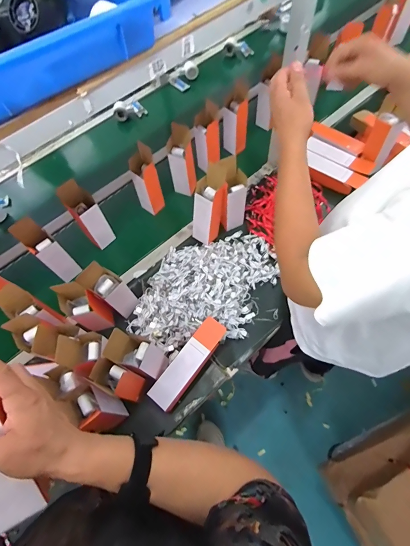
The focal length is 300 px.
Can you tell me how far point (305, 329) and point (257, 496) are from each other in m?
0.432

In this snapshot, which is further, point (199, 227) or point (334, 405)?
point (334, 405)

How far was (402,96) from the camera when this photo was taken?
568 mm

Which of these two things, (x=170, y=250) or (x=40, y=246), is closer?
(x=40, y=246)

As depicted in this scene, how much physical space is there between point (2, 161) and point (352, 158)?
0.992 metres

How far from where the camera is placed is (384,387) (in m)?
1.307

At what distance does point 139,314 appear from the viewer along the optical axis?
87.1cm

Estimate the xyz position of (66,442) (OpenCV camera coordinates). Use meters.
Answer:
(-0.152, 0.186, 0.334)

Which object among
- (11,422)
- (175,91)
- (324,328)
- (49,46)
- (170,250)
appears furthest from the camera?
(175,91)

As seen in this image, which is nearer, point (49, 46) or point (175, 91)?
point (49, 46)

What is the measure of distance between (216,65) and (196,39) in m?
0.963

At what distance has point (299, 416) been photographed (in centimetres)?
138.5

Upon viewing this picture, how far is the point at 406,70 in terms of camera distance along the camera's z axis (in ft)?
1.777

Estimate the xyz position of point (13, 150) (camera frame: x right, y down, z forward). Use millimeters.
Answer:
(-319, -204, 507)

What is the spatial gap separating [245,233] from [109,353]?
562 millimetres

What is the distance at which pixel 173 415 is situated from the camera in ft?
2.489

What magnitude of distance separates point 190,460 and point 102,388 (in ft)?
1.091

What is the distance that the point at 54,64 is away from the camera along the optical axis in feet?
1.464

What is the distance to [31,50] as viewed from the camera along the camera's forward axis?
41.3cm

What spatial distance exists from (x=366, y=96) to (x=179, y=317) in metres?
1.172

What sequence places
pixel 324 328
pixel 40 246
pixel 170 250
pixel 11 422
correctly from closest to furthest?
pixel 11 422 → pixel 324 328 → pixel 40 246 → pixel 170 250

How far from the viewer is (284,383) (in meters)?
1.459

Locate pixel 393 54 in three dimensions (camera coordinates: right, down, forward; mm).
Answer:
(332, -385, 537)
